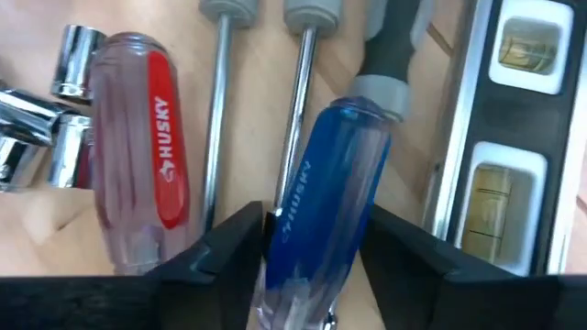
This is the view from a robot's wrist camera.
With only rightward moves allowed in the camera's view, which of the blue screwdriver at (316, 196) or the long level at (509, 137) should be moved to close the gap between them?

the blue screwdriver

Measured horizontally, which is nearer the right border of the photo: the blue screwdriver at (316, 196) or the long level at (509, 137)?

the long level

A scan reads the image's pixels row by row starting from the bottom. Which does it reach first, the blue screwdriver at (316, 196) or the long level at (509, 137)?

the blue screwdriver

